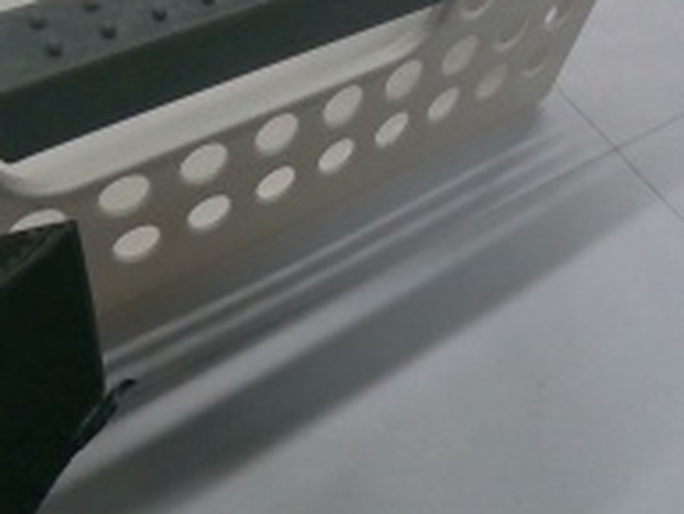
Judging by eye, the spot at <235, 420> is 15.5 cm from the camera.
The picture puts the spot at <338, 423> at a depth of 15.6 cm.
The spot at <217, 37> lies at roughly 9.9 cm from the camera.
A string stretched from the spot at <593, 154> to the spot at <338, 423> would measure 10.2 cm.
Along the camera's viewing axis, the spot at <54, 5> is 9.4 cm out.
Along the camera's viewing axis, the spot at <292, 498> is 14.7 cm out.
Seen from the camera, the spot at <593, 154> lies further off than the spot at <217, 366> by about 4.0 cm.
